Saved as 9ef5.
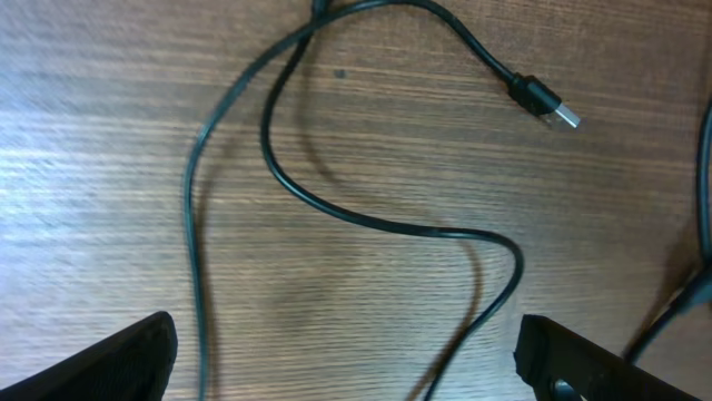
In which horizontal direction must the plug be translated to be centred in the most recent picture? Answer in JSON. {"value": "left"}
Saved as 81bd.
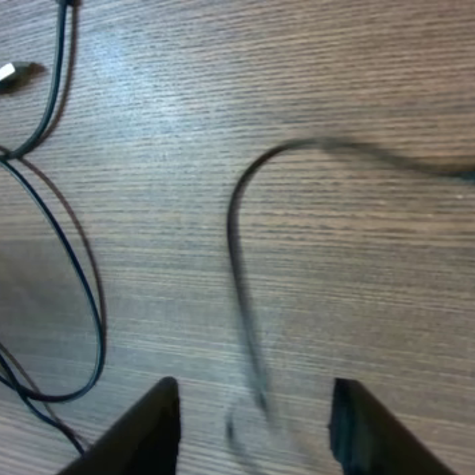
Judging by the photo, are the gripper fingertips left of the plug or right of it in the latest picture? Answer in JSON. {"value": "right"}
